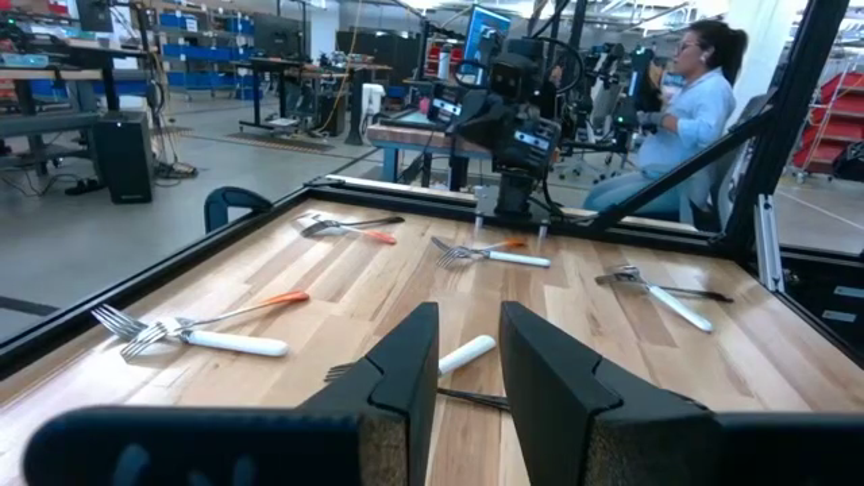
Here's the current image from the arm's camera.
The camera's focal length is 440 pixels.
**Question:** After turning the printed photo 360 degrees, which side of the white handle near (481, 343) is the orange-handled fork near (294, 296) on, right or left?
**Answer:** left

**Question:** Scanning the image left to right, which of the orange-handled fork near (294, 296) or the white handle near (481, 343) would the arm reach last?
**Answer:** the white handle

